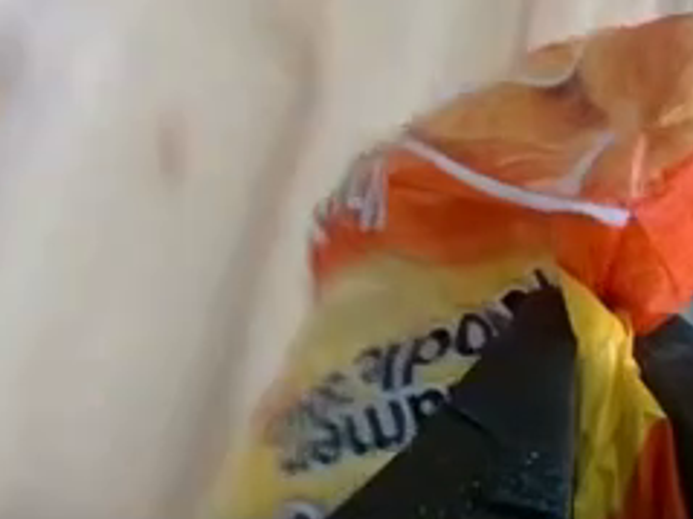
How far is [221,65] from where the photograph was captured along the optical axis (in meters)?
0.41

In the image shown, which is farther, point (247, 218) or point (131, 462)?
point (247, 218)

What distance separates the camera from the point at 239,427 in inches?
13.45

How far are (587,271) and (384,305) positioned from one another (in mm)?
32

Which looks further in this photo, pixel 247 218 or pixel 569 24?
pixel 569 24

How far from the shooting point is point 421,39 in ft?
1.51

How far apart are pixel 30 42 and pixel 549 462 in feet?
1.16

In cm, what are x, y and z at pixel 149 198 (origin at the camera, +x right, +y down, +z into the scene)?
(-7.1, -2.3, 36.8)

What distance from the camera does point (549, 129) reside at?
112 mm

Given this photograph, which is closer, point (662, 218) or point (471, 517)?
point (471, 517)

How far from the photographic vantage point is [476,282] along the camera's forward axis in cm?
11.1

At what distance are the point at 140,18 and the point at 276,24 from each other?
0.06 metres

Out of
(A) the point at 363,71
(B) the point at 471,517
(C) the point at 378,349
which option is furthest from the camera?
(A) the point at 363,71

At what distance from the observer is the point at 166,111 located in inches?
15.26

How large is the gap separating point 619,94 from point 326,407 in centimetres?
5.4

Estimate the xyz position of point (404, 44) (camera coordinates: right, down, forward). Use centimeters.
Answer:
(2.9, -10.4, 45.4)

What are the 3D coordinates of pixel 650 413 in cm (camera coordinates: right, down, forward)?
(2.6, 1.3, 7.8)

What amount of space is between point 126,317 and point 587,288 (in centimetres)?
26.7

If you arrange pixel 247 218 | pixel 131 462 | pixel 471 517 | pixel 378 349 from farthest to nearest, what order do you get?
pixel 247 218, pixel 131 462, pixel 378 349, pixel 471 517

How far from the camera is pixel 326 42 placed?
0.44 meters

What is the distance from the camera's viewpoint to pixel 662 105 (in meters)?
0.10

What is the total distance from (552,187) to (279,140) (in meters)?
0.30

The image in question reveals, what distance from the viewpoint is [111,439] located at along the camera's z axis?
1.067ft
